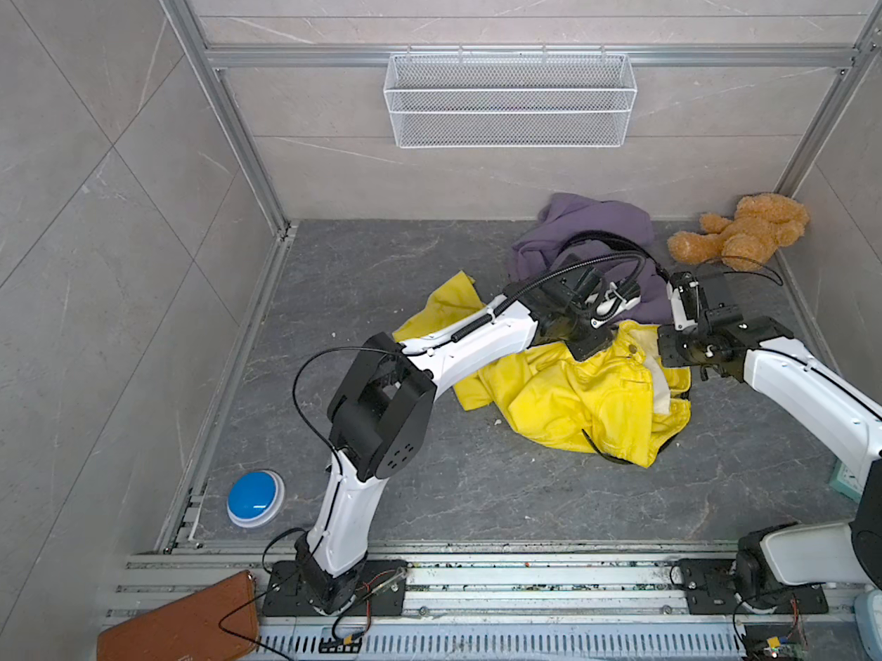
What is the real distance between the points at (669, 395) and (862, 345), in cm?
41.7
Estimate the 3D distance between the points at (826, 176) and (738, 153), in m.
0.181
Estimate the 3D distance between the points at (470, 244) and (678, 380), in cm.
53.9
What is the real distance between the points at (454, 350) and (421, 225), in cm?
71.3
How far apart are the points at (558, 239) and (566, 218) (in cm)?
6.3
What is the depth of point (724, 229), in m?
1.155
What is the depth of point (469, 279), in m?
1.101
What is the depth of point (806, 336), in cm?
106.5
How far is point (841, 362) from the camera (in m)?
1.043
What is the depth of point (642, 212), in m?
1.249
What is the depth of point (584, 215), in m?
1.201
